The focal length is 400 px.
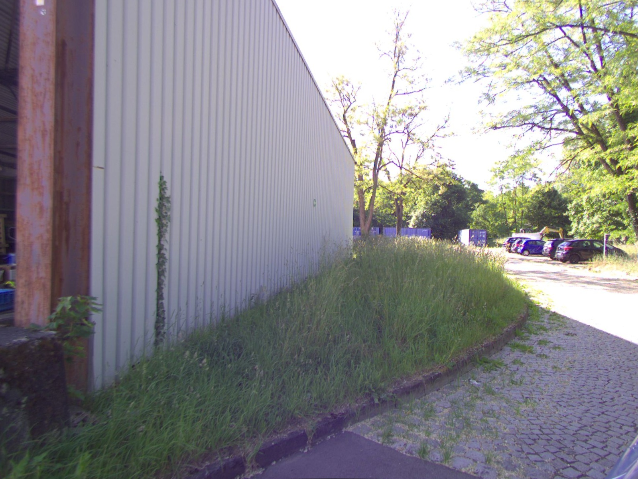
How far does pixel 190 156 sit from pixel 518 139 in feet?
78.0

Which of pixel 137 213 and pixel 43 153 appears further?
pixel 137 213

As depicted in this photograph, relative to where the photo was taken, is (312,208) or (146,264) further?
(312,208)

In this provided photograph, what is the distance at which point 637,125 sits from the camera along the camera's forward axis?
14.3 m

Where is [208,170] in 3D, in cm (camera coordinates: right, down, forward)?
(-135, -82, 492)

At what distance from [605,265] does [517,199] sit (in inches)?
2130

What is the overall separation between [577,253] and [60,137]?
3036cm

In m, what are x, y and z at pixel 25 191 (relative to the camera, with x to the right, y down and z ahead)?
(-2.06, -0.33, 2.87)

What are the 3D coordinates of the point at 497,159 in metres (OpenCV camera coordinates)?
(32.07, -13.66, 69.38)

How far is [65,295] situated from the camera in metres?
3.09

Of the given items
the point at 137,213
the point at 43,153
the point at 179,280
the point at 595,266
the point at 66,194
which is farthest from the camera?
the point at 595,266

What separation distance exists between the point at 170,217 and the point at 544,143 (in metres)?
20.0

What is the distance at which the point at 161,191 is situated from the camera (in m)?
4.02

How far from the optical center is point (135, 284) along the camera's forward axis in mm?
3741

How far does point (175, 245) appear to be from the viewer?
4.33 m

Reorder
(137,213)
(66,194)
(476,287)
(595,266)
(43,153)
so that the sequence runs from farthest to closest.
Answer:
(595,266) > (476,287) > (137,213) > (66,194) > (43,153)

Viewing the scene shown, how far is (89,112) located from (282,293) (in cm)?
403

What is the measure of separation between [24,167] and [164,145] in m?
1.37

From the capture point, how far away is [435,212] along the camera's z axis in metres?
71.6

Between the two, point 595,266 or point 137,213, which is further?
point 595,266

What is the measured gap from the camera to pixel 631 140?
51.4 ft

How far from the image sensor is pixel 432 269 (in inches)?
283

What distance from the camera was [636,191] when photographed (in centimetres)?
1726
